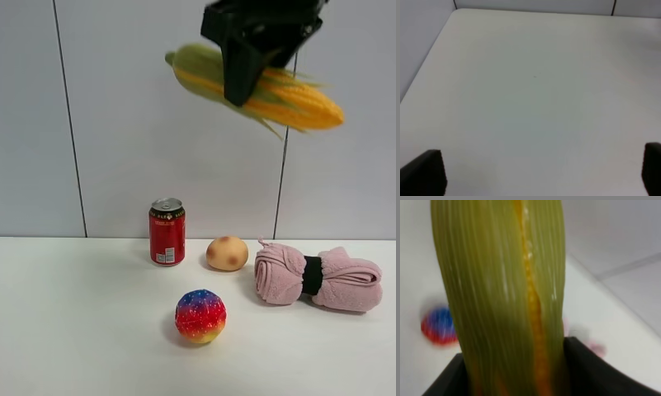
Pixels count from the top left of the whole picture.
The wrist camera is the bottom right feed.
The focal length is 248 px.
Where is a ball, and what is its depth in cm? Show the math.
Position in the image: (439, 327)
Edge pixels: (432, 310), (442, 345)
Span in pixels = sqrt((442 - 432)^2 + (345 - 310)^2) = 36 px
True span: about 5.2 cm
Depth = focal length * true span / span in pixels = 248 * 5.2 / 36 = 35.8 cm
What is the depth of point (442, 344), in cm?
35.9
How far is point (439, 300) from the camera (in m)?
0.41
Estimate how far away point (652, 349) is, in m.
0.51
